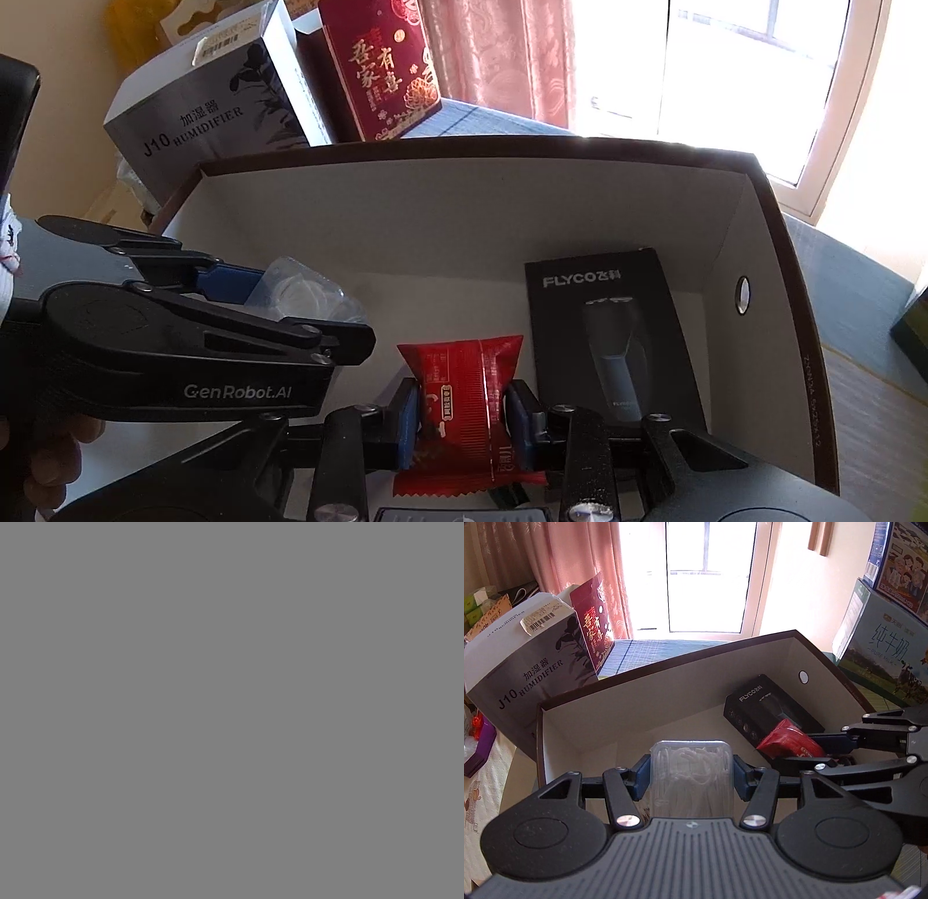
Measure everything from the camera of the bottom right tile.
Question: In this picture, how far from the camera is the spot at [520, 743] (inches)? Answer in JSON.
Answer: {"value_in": 7.3}

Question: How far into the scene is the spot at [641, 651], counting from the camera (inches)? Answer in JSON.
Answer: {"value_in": 16.4}

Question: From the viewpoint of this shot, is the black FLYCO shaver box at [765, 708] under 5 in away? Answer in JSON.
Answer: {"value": false}

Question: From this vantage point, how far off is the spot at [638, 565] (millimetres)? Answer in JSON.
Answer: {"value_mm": 1130}

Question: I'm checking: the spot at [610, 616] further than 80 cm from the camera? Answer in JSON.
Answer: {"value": true}

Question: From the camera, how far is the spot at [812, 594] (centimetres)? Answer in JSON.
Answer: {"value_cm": 64.9}

